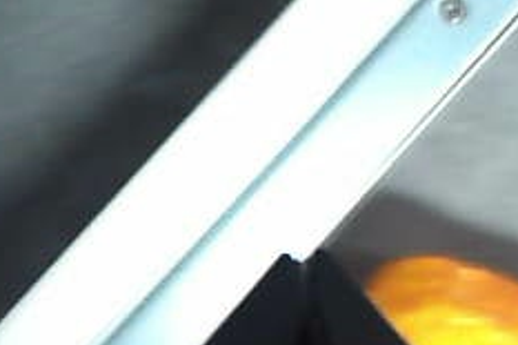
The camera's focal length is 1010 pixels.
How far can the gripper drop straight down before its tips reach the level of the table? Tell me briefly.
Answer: The tool tip's height over the table is 14.7 cm.
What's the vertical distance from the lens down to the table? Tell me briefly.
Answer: The camera is 26.7 cm above the table.
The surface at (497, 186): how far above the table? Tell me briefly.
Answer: Measured up from the table, the surface at (497, 186) is at 0.0 cm.
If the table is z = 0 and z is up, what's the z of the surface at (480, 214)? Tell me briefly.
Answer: The surface at (480, 214) is 0.0 cm above the table.
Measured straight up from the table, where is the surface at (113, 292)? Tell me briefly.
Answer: Relative to the table, the height of the surface at (113, 292) is 4.0 cm.
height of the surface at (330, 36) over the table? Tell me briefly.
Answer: The surface at (330, 36) is 4.1 cm above the table.
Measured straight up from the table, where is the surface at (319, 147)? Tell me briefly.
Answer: Measured up from the table, the surface at (319, 147) is at 4.3 cm.
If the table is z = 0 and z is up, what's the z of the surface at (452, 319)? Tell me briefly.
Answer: The surface at (452, 319) is 4.1 cm above the table.
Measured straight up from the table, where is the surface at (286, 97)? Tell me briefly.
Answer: Relative to the table, the height of the surface at (286, 97) is 4.1 cm.
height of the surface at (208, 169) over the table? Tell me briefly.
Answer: Relative to the table, the height of the surface at (208, 169) is 4.1 cm.
